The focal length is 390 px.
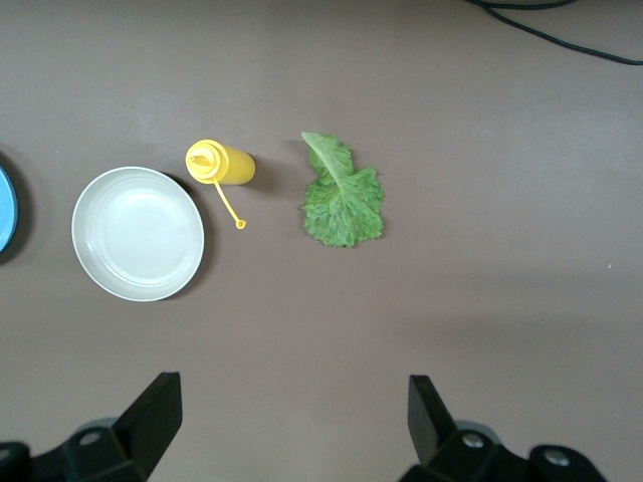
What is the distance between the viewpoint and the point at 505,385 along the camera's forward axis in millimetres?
582

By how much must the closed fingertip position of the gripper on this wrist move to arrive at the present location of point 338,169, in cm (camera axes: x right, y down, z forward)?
(3.0, -15.9, 36.0)

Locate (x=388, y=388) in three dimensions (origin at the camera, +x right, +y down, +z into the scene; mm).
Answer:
(98, 223, 595)

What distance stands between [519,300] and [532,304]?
0.020 metres

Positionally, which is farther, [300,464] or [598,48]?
[300,464]

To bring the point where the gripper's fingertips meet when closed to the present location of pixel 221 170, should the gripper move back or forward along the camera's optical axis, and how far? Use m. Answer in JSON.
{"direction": "forward", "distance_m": 0.261}

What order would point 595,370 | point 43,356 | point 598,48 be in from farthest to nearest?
1. point 43,356
2. point 595,370
3. point 598,48

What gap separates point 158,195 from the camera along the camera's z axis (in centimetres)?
56.5

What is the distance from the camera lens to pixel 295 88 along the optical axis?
0.539 m

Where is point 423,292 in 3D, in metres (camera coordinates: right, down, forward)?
(0.145, 0.073, 0.569)

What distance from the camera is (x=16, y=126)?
1.877 feet

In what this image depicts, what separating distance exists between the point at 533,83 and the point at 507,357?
390mm

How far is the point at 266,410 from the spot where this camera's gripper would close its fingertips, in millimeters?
501

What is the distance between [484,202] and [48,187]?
644 mm

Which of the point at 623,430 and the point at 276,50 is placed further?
the point at 623,430

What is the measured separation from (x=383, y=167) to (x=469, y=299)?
0.230 metres

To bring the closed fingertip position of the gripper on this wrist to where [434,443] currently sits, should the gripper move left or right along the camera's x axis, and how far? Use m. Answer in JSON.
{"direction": "right", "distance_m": 0.044}

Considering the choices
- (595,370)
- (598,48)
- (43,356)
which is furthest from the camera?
(43,356)

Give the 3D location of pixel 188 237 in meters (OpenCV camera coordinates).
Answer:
(-0.200, -0.008, 0.572)

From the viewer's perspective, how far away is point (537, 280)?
55.6 centimetres

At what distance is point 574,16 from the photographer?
0.503 meters

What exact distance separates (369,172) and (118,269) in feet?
1.321

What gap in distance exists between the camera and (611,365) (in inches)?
22.33

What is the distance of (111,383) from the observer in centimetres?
62.4

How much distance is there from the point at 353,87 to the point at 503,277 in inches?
13.54

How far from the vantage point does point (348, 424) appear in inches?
23.93

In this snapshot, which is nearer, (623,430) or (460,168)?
(460,168)
